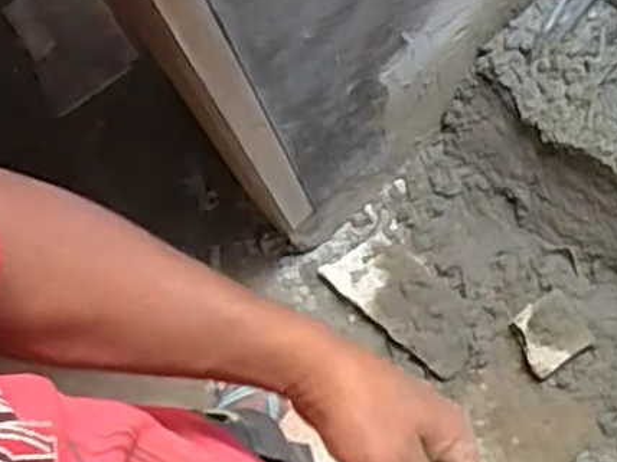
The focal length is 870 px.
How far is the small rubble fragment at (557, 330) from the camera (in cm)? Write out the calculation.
Edges: (523, 359), (583, 315)
Physical span ≈ 12.0 cm
Apparent span = √((583 - 523)² + (359 - 315)²) = 74 px
Distance from the camera = focal length × physical span / apparent span = 870 × 12.0 / 74 = 141.1 cm
